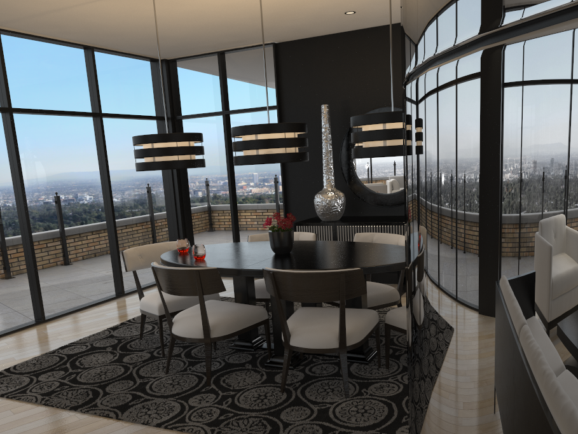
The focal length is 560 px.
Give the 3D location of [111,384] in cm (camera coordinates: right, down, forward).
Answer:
(-121, 113, 373)

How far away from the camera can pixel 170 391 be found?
353 centimetres

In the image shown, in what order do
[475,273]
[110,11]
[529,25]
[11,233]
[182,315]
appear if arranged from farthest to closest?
[11,233]
[110,11]
[182,315]
[475,273]
[529,25]

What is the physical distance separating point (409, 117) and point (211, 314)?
353 centimetres

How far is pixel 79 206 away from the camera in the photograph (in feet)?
19.8

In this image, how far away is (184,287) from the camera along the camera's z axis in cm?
359

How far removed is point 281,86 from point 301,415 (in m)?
4.41

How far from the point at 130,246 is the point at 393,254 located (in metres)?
3.88

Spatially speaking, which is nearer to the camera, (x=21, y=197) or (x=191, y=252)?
(x=191, y=252)

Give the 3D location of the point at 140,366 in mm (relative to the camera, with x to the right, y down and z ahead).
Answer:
(-1093, 1096, 4042)

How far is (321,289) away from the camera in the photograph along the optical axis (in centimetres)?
321

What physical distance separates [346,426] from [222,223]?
15.0ft

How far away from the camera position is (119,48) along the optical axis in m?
6.43

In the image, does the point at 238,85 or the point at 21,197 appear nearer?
the point at 21,197

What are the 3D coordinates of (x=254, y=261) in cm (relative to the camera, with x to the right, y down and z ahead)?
(-24, 30, 385)

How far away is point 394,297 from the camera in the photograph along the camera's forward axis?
4240mm

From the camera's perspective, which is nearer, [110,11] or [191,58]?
[110,11]

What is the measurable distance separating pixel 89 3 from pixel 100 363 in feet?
9.28

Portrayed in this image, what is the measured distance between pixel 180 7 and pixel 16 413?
11.2ft

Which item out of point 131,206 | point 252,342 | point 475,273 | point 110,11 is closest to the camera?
point 475,273

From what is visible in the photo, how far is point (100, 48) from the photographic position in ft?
20.7

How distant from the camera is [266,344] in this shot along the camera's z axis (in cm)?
431

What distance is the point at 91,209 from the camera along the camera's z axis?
618 centimetres
